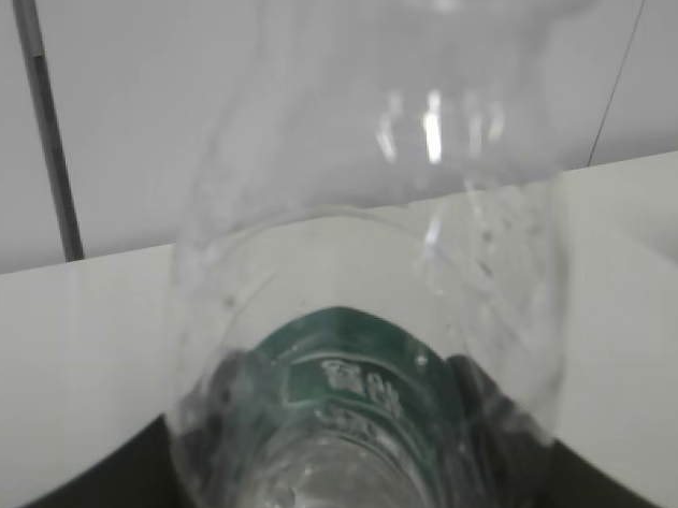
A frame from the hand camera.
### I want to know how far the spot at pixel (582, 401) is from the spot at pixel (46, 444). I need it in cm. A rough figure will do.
19 centimetres.

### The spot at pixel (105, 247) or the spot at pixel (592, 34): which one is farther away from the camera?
The spot at pixel (592, 34).

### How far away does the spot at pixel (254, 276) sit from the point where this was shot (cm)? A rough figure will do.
26 centimetres.

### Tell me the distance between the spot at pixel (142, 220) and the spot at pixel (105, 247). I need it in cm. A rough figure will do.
2 centimetres.

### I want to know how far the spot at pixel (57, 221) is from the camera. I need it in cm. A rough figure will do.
26 centimetres.

